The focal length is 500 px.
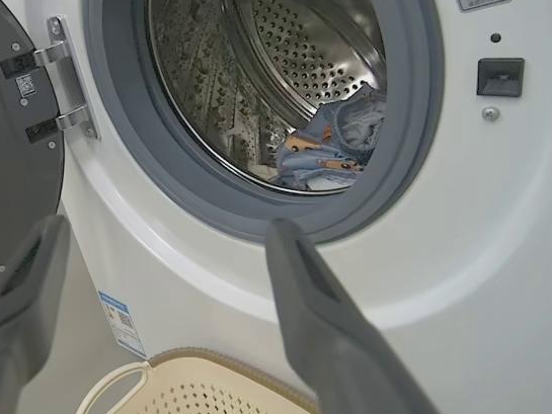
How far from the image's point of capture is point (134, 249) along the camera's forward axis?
0.559 metres

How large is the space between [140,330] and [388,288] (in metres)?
0.379

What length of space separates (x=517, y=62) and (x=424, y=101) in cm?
5.1

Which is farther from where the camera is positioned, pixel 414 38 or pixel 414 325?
pixel 414 325

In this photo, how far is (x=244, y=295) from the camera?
50.7 cm

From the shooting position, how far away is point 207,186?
497 millimetres

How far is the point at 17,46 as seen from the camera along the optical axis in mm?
415

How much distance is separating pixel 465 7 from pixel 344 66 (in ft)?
1.217

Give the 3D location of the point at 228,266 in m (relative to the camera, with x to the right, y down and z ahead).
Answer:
(-0.047, 0.060, 0.507)

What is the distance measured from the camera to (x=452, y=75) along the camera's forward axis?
1.006 feet

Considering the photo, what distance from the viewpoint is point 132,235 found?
0.546 m

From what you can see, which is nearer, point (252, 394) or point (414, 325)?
point (414, 325)

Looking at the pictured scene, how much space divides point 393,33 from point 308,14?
1.173 ft

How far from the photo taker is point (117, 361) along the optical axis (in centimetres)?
73.9

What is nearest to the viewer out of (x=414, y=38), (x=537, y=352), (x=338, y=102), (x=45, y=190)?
(x=414, y=38)

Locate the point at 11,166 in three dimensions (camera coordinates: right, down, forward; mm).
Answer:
(-259, -37, 450)

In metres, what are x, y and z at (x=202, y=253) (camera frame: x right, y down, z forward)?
(-0.075, 0.049, 0.519)

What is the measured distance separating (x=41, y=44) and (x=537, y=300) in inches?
17.97

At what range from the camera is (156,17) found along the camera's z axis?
18.99 inches

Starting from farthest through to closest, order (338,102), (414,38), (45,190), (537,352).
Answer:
(338,102), (45,190), (537,352), (414,38)

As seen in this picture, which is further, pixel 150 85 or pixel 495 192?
pixel 150 85

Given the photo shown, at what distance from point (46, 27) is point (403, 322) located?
0.417 m

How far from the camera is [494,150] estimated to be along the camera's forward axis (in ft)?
1.045
